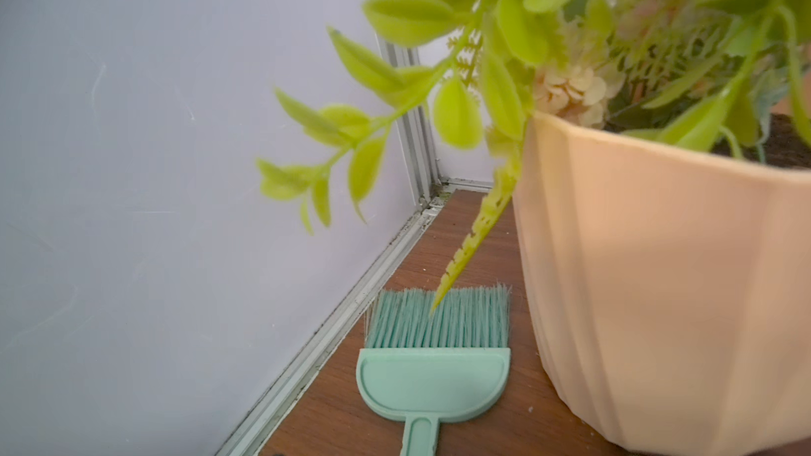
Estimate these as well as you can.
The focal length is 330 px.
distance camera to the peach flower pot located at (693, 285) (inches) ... 4
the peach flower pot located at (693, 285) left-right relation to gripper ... right
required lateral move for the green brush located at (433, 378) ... left
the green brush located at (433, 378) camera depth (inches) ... 10
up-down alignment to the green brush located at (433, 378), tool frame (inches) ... down 4
